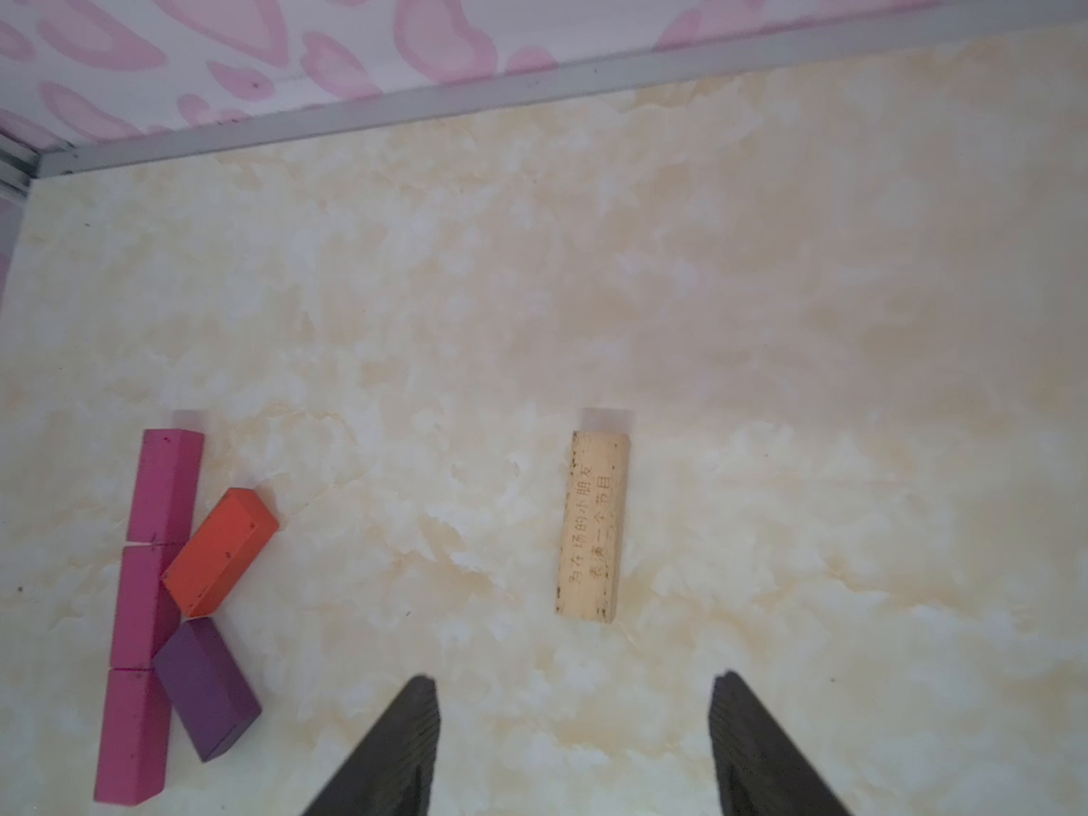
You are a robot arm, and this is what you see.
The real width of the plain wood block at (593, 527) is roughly 2.5 centimetres.
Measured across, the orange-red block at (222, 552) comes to 3.2 centimetres.
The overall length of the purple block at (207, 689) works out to 6.4 centimetres.
